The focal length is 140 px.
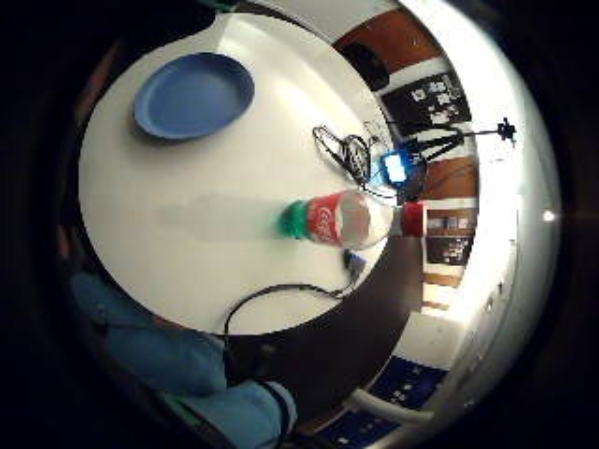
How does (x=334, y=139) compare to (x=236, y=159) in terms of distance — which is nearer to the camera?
(x=236, y=159)

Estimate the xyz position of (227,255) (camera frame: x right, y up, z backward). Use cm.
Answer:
(-12.6, -6.4, -21.0)

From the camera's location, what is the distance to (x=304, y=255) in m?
0.30

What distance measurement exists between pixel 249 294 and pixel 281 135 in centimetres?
31.1

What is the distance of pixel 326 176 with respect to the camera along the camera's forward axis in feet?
1.11

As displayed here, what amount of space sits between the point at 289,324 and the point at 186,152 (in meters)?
0.39

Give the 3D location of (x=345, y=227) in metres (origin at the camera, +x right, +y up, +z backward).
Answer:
(0.050, -0.013, -0.167)

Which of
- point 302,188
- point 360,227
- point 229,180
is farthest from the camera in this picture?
point 302,188

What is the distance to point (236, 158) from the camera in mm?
213

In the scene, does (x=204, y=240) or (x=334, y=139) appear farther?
(x=334, y=139)

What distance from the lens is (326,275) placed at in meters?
0.34

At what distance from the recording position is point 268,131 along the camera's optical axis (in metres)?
0.24

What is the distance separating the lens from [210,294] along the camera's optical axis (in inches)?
7.23

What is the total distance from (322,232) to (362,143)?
398 mm

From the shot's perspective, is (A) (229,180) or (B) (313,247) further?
(B) (313,247)

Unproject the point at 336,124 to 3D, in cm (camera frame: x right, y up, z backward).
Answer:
(9.5, 27.5, -36.9)

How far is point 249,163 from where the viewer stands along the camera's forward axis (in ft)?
0.74

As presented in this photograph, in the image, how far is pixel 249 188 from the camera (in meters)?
0.23

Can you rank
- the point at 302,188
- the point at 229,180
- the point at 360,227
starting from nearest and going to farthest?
1. the point at 360,227
2. the point at 229,180
3. the point at 302,188

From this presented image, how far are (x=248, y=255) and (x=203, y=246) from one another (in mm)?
77

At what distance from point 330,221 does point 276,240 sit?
12.4cm

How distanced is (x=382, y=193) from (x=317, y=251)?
41.5 centimetres

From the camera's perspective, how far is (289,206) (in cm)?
27.3
